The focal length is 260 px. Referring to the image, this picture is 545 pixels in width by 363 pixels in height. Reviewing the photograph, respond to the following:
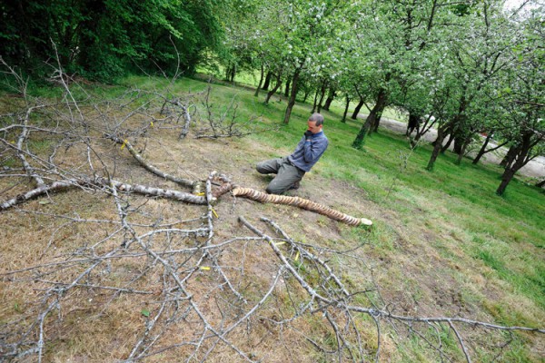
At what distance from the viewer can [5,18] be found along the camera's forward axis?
7.14 metres

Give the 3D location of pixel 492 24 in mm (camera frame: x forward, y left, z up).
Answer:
(9023, -7558, 5376)

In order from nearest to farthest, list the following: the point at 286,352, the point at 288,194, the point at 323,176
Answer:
the point at 286,352, the point at 288,194, the point at 323,176

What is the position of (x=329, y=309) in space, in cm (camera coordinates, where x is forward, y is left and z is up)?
(260, -56, -126)

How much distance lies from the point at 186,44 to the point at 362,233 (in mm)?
14346

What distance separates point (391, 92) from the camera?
33.4 ft

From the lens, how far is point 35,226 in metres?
2.71

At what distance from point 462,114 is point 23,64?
46.0ft

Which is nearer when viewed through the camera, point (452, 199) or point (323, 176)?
point (323, 176)

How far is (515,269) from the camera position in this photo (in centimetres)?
454

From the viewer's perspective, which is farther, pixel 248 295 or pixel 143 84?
pixel 143 84

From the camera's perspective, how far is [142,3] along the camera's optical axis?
8.64 m

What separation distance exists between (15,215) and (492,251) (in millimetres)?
7198

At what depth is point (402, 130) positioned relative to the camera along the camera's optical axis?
1025 inches

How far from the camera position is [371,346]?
2396 mm

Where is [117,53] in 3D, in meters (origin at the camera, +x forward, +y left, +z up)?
(11.63, 6.85, 5.69)

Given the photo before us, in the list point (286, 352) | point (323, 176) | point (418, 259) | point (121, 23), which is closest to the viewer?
point (286, 352)

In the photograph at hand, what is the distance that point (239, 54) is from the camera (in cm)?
1730

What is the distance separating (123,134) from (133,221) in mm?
2781

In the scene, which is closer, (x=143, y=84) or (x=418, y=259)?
(x=418, y=259)

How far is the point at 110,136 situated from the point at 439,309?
563 cm

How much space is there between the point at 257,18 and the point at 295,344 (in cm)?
1577

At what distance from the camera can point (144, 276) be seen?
2457 mm
